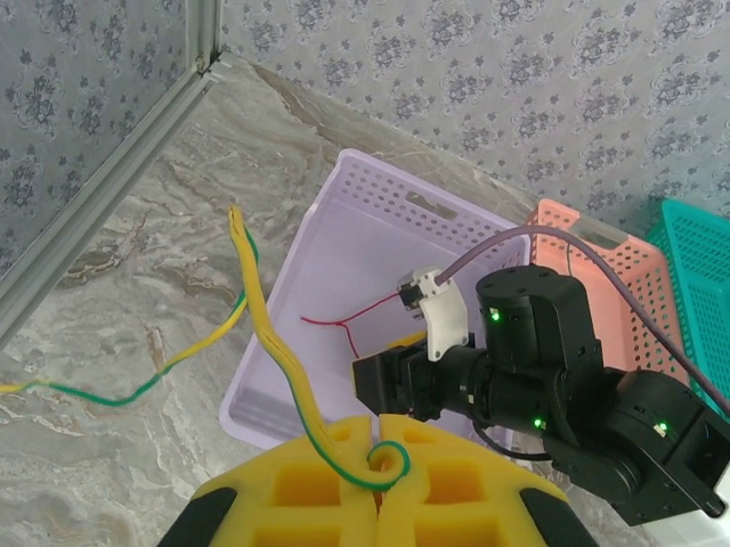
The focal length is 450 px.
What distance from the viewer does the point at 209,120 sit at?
582 mm

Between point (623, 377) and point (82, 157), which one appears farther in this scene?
point (82, 157)

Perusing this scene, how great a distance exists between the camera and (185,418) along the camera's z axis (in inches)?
16.13

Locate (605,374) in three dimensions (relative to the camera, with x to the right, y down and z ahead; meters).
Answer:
(0.163, 0.070, 0.310)

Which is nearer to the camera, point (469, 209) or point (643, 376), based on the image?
point (643, 376)

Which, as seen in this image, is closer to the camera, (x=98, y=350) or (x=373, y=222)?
(x=98, y=350)

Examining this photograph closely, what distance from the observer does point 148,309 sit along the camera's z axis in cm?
44.5

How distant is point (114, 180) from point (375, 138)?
353mm

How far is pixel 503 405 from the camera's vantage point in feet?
1.056

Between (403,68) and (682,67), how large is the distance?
0.345m

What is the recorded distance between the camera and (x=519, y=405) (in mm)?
311

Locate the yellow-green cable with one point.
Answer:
[268,331]

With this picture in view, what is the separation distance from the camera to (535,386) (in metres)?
0.303

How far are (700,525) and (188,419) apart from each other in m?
0.386

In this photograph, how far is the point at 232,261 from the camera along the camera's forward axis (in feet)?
1.634

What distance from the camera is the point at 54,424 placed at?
0.375 metres

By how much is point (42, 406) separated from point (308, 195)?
0.354 m

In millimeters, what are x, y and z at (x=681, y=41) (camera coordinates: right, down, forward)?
(359, -269, 511)
